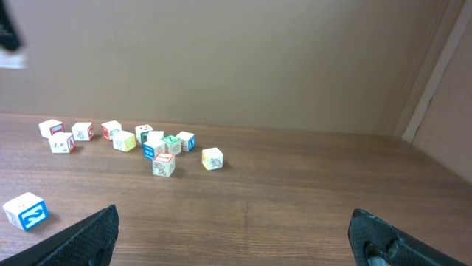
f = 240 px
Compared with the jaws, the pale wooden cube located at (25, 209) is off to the left.
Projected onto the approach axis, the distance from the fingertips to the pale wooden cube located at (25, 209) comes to 0.150 metres.
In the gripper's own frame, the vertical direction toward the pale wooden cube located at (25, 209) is down.
